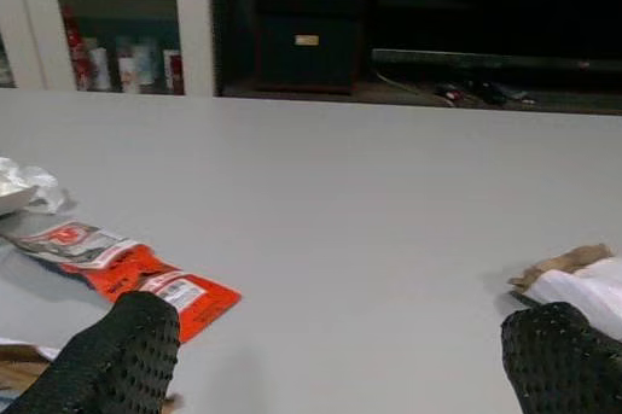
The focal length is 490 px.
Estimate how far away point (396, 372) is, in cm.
23.8
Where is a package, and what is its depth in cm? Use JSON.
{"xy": [117, 264], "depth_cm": 30.1}
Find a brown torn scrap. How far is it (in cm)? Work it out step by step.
Location: (581, 256)
Edge pixels: (512, 285), (607, 246)
Size in pixels = √((607 - 512)² + (285 - 246)²) = 103 px
True size ≈ 5.8 cm
Distance = focal length × true size / size in pixels = 490 × 5.8 / 103 = 27.6 cm
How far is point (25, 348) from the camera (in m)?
0.210
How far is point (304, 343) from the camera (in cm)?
25.4
